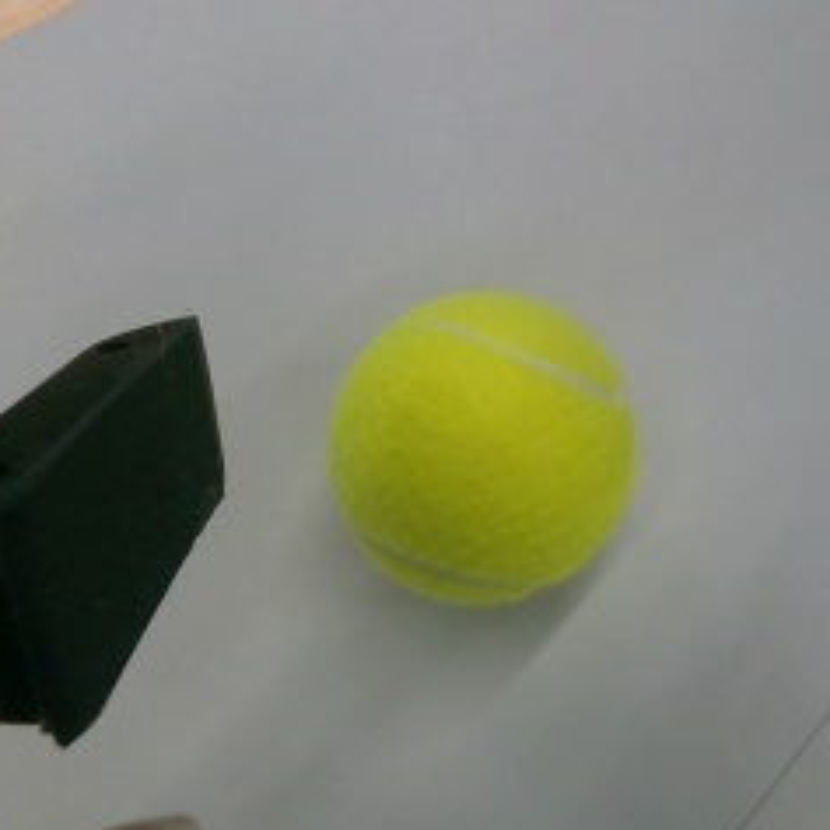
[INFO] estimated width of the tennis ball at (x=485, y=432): 6.0 cm
